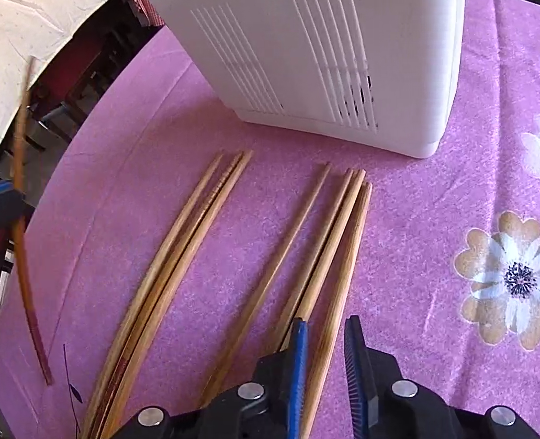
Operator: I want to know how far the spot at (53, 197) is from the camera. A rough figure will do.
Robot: ~29 centimetres
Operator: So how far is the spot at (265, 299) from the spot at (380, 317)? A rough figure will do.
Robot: ~6 centimetres
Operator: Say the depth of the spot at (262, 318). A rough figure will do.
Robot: ~15 centimetres
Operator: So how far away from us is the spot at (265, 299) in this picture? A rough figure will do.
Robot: ~15 centimetres
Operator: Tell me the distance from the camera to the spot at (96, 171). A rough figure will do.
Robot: ~27 centimetres
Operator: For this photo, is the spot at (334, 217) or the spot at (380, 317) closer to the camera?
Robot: The spot at (380, 317)
